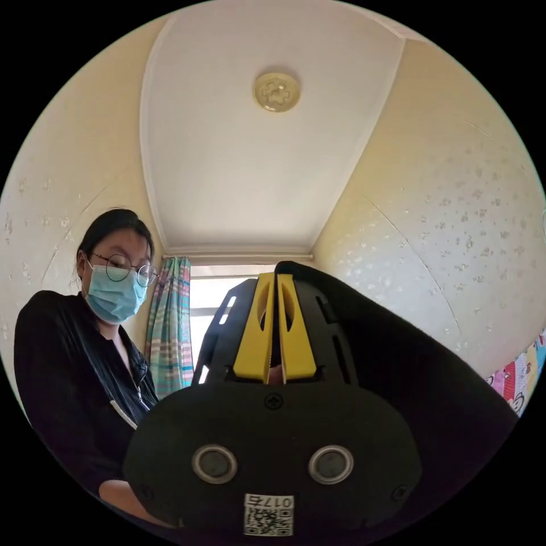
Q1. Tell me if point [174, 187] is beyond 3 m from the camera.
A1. no

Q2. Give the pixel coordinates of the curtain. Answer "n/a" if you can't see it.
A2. [170, 324]

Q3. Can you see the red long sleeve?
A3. no

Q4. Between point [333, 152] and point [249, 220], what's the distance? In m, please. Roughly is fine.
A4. approximately 1.2 m

